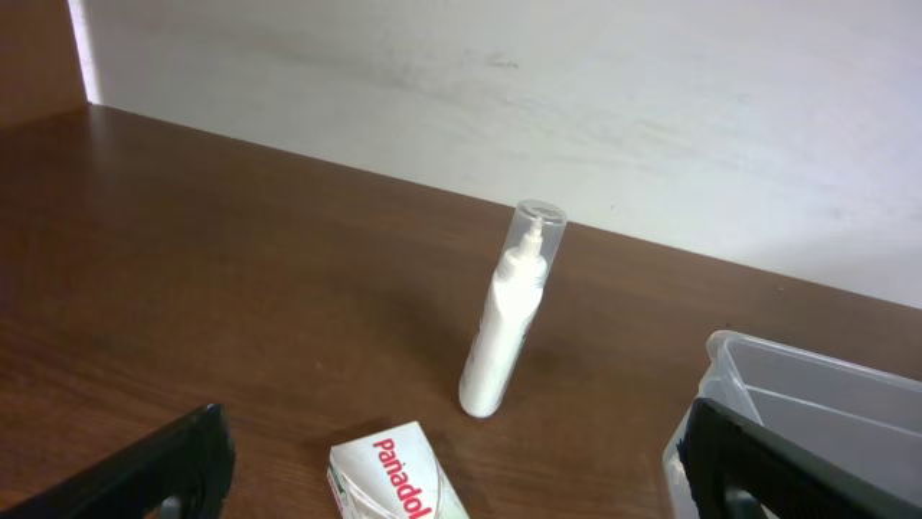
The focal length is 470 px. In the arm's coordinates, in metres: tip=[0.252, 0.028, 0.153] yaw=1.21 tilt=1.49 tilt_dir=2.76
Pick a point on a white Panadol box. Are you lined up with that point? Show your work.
White Panadol box: at (389, 482)
Spot straight below the gripper: below the image
Gap right in the image ~ -0.006 m
Gap up in the image ~ 0.075 m
Image right, in the arm's axes = (cos(yaw), sin(yaw)) = (cos(1.21), sin(1.21)) = (0.353, 0.936)
Image up, in the arm's axes = (-sin(yaw), cos(yaw)) = (-0.936, 0.353)
Move = gap right * image right + gap up * image up = -0.006 * (0.353, 0.936) + 0.075 * (-0.936, 0.353) = (-0.072, 0.021) m
New position = tip + move = (0.252, 0.028) + (-0.072, 0.021) = (0.180, 0.049) m
Length of the move = sqrt((-0.072)**2 + 0.021**2) = 0.075 m
Lined up (within 0.02 m)? 0.075 >= 0.02, so no
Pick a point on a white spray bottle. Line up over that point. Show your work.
White spray bottle: at (539, 221)
Spot straight below the gripper: below the image
Gap right in the image ~ 0.049 m
Gap up in the image ~ 0.166 m
Image right, in the arm's axes = (cos(yaw), sin(yaw)) = (cos(1.21), sin(1.21)) = (0.353, 0.936)
Image up, in the arm's axes = (-sin(yaw), cos(yaw)) = (-0.936, 0.353)
Move = gap right * image right + gap up * image up = 0.049 * (0.353, 0.936) + 0.166 * (-0.936, 0.353) = (-0.138, 0.104) m
New position = tip + move = (0.252, 0.028) + (-0.138, 0.104) = (0.114, 0.132) m
Length of the move = sqrt((-0.138)**2 + 0.104**2) = 0.173 m
Lined up before moving (within 0.02 m)? 0.173 >= 0.02, so no
